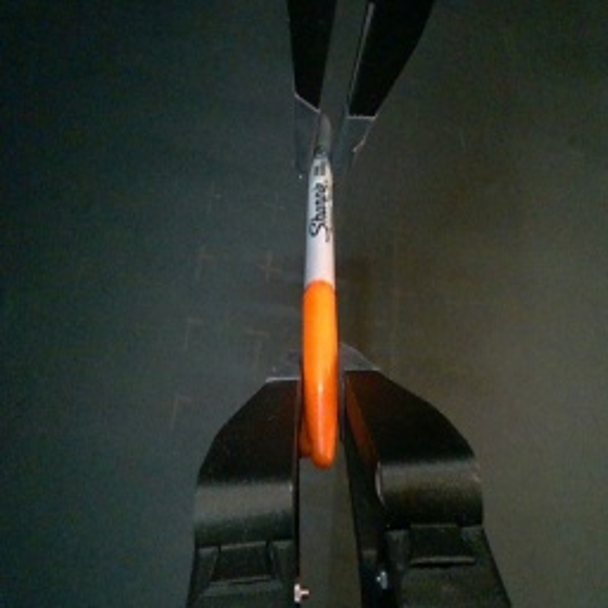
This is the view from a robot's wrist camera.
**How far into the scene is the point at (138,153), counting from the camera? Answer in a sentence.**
It's about 260 millimetres away.

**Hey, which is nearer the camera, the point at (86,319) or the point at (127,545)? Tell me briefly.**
Going with the point at (127,545).

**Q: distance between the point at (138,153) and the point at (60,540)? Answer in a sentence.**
It comes to 188 millimetres.

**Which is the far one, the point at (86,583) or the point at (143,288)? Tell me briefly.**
The point at (143,288).

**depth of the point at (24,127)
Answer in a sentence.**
It's 266 millimetres away.

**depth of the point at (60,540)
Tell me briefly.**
202 millimetres, roughly.

